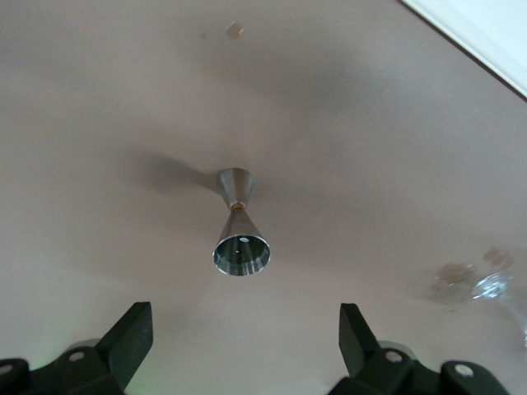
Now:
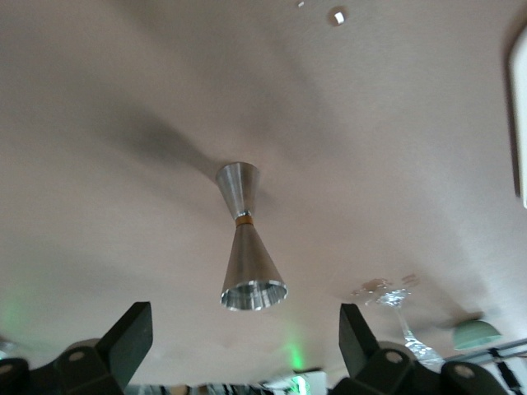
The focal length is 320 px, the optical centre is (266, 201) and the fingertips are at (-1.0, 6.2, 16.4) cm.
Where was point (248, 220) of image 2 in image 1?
[239, 206]
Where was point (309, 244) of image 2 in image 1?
[340, 236]
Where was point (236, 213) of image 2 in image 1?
[230, 204]
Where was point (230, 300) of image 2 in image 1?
[220, 265]
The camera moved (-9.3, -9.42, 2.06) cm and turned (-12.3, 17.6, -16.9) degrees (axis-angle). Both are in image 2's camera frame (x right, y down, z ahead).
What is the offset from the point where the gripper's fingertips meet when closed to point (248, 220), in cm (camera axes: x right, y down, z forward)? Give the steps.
Match in image 1: (239, 206)
Lens distortion: small
Corrected for the turn = (239, 206) rotated by (12.3, -17.6, 16.9) degrees = (144, 110)
Disparity in y = 110 − 220 = -110 px
Pixels from centre = 110 − 201 = -91 px
Depth = (focal length × move down − pixels from centre × move ahead) / disparity = (320 × (-9.42) − (-91) × 2.06) / (-110) = (-3014.4 − (-187.46)) / (-110) = -2826.94 / (-110) = 25.7 cm
Right of the camera = (x − centre x) × depth / focal length = (248 − 266) × 25.7 / 320 = -1.4 cm
Down from the camera = (y − centre y) × depth / focal length = (220 − 201) × 25.7 / 320 = 1.5 cm
From the fingertips = (right, down, depth) − fingertips = (-1.4, 1.5, 25.7) − (-1.0, 6.2, 16.4) = (-0.4, -4.7, 9.3) cm
Between the fingers? no
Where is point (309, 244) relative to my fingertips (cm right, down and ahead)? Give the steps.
Match in image 1: (340, 236)
Lens distortion: small
Corrected for the turn = (340, 236) rotated by (12.3, -17.6, 16.9) degrees = (238, 173)
Disparity in x = 238 − 309 = -71 px
Pixels from centre = 238 − 266 = -28 px
Depth = (focal length × move right − pixels from centre × move ahead) / disparity = (320 × (-9.3) − (-28) × 2.06) / (-71) = (-2976 − (-57.68)) / (-71) = -2918.32 / (-71) = 41.1 cm
Right of the camera = (x − centre x) × depth / focal length = (309 − 266) × 41.1 / 320 = 5.5 cm
Down from the camera = (y − centre y) × depth / focal length = (244 − 201) × 41.1 / 320 = 5.5 cm
From the fingertips = (right, down, depth) − fingertips = (5.5, 5.5, 41.1) − (-1.0, 6.2, 16.4) = (6.5, -0.7, 24.7) cm
Between the fingers? no
